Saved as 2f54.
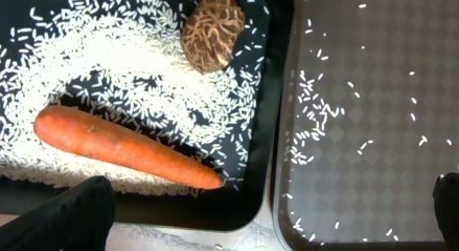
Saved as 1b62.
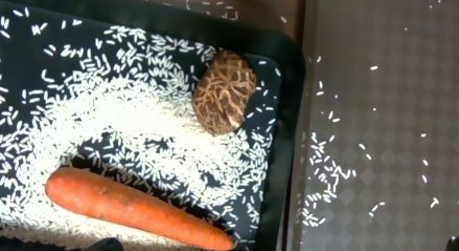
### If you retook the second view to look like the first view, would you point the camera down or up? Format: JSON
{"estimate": "down"}

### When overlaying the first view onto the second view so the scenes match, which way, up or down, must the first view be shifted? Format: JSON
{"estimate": "down"}

